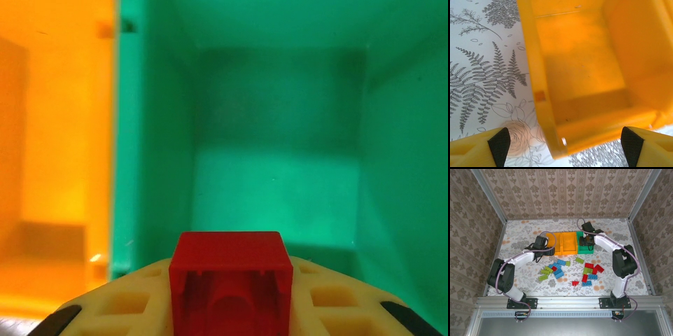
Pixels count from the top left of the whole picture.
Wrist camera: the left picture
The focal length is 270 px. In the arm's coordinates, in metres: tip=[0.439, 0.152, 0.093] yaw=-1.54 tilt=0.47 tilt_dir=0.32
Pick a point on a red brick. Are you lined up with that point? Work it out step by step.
Red brick: pixel (230, 284)
Going straight down, the gripper lands at: (229, 271)
Gap right in the image ≈ 0.003 m
Gap up in the image ≈ 0.005 m (measured in the arm's xy plane; from this camera angle, the point appears below the landing spot)
Image right, in the arm's axes = (cos(yaw), sin(yaw)) = (cos(-1.54), sin(-1.54)) = (0.031, -1.000)
Image up, in the arm's axes = (-sin(yaw), cos(yaw)) = (1.000, 0.031)
Move = gap right × image right + gap up × image up = 0.003 × (0.031, -1.000) + 0.005 × (1.000, 0.031) = (0.005, -0.003) m
New position = tip + move = (0.439, 0.152) + (0.005, -0.003) = (0.444, 0.149) m
Distance to move = √(0.005² + (-0.003)²) = 0.006 m
Lined up (within 0.02 m)? 0.006 < 0.02, so yes
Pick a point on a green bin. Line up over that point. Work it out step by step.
Green bin: pixel (280, 140)
Going straight down, the gripper lands at: (229, 271)
Gap right in the image ≈ 0.022 m
Gap up in the image ≈ 0.052 m
Image right, in the arm's axes = (cos(yaw), sin(yaw)) = (cos(-1.54), sin(-1.54)) = (0.031, -1.000)
Image up, in the arm's axes = (-sin(yaw), cos(yaw)) = (1.000, 0.031)
Move = gap right × image right + gap up × image up = 0.022 × (0.031, -1.000) + 0.052 × (1.000, 0.031) = (0.053, -0.020) m
New position = tip + move = (0.439, 0.152) + (0.053, -0.020) = (0.492, 0.132) m
Distance to move = √(0.053² + (-0.020)²) = 0.057 m
Lined up before the move (within 0.02 m)? 0.057 ≥ 0.02, so no
